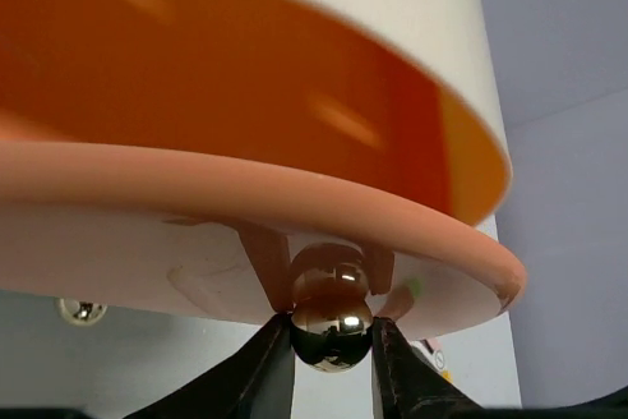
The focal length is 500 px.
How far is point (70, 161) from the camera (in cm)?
7.4
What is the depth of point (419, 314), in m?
0.160
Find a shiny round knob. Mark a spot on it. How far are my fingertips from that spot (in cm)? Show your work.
Where the fingertips would meet: at (333, 327), depth ≈ 14.9 cm
Shiny round knob: at (331, 323), depth ≈ 12.8 cm
Ahead = object depth − fingertip depth = 12.8 − 14.9 = -2.1 cm
Right of the fingertips ≈ 0.0 cm
Down from the fingertips ≈ -0.3 cm
Distance = √(ahead² + right² + down²) = √((-2.1)² + 0.0² + (-0.3)²) = 2.1 cm
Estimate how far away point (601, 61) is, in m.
0.725
